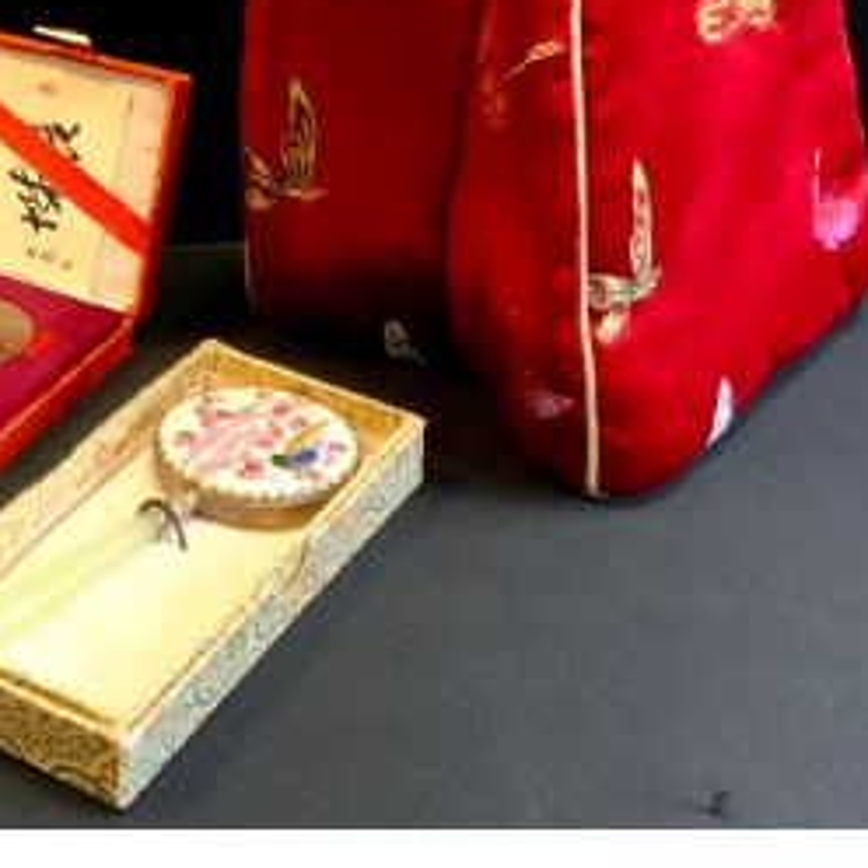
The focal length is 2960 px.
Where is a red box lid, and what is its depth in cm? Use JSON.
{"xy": [61, 166], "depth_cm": 113.5}
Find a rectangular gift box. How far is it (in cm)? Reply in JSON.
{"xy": [127, 607], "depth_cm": 98.1}
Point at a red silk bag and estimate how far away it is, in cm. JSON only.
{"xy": [558, 33], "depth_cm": 98.1}
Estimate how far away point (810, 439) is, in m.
1.07
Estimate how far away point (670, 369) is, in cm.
102.0
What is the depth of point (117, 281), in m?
1.13
